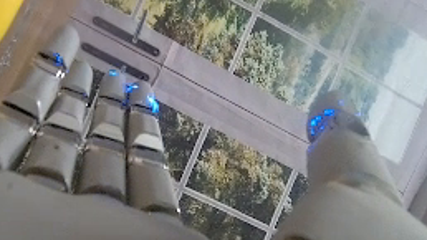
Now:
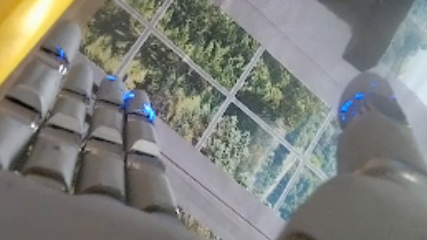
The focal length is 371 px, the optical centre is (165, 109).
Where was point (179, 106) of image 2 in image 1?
[205, 32]
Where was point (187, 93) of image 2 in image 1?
[211, 17]
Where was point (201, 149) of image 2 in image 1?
[233, 72]
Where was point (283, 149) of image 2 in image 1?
[320, 55]
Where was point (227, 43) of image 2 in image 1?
out of view
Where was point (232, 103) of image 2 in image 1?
[259, 18]
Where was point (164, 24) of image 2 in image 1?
out of view
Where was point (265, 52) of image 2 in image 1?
out of view
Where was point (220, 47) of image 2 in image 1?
out of view
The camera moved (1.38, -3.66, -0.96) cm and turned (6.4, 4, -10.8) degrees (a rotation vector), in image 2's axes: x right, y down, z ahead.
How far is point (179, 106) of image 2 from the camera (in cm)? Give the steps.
In image 1: (205, 32)
Lens distortion: small, but non-square pixels can throw off triangulation
Estimated depth ~ 68.7 cm
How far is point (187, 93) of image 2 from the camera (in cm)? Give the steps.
In image 1: (211, 17)
Lens distortion: small, but non-square pixels can throw off triangulation
Estimated depth ~ 69.1 cm
